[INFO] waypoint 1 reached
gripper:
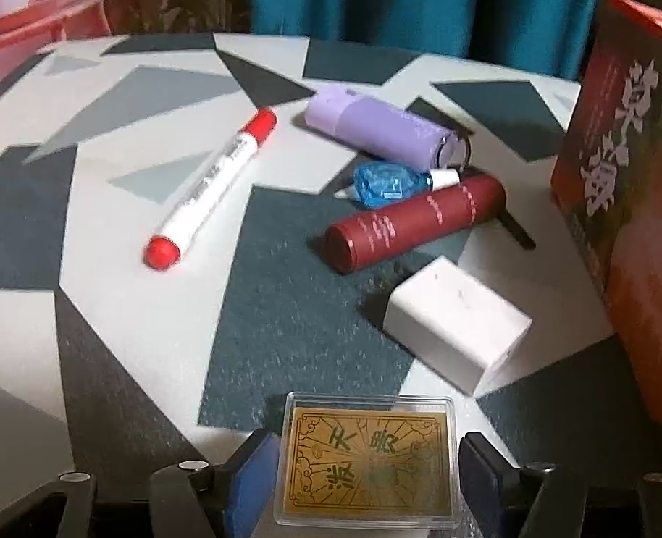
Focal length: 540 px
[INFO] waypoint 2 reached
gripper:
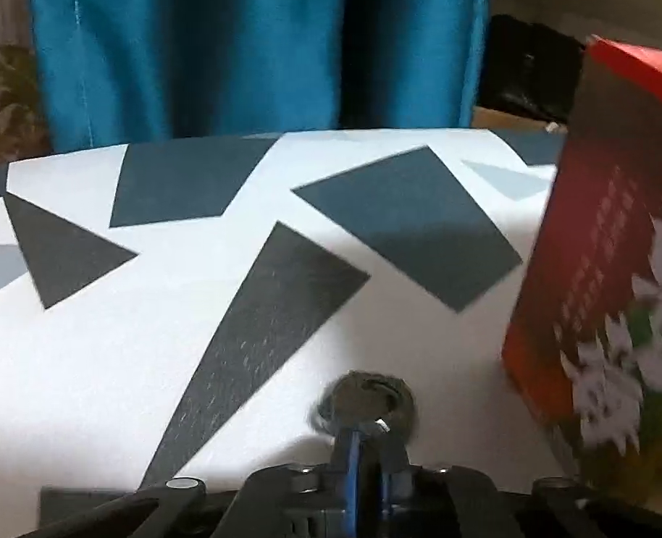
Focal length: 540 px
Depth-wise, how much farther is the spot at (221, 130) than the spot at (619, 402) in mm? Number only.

242

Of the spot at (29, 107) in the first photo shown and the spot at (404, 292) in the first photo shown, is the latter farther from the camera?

no

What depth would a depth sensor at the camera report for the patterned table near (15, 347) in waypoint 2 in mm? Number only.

199

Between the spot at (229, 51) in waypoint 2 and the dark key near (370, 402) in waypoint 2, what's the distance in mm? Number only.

265

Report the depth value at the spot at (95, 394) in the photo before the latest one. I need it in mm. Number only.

185

